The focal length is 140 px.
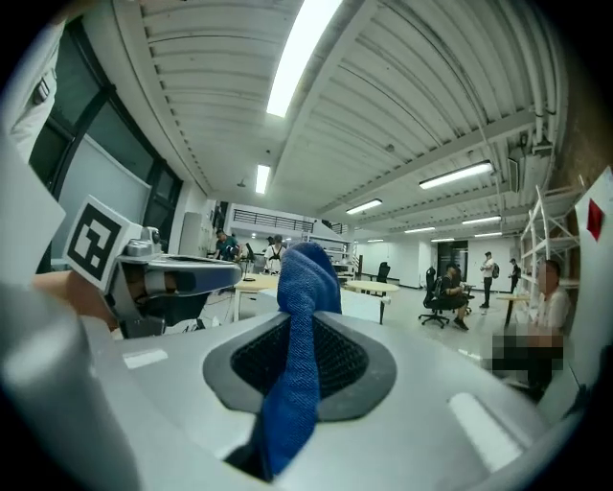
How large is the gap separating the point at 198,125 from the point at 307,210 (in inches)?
141.49

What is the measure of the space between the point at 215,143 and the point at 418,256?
654.4 cm

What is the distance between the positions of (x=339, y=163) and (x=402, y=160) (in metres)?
1.069

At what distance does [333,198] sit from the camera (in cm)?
387.6

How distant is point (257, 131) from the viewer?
1.682 meters

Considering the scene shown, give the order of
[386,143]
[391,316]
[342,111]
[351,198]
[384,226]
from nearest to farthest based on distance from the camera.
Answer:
[342,111]
[386,143]
[391,316]
[351,198]
[384,226]

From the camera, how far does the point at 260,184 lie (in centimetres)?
261.1

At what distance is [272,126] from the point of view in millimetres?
1587

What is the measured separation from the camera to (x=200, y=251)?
283.9 centimetres

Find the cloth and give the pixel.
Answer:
(298,355)

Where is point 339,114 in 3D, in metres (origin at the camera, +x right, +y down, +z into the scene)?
(0.384, -1.468, 1.334)

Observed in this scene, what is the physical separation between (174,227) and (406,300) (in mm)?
6367

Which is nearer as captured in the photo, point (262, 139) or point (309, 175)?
point (262, 139)

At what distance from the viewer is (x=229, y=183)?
130.92 inches

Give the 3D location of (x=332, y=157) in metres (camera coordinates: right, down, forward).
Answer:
(0.435, -1.373, 2.164)

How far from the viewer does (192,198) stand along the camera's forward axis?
282.6 cm

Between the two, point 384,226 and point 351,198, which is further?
point 384,226

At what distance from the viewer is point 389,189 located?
287.9 centimetres
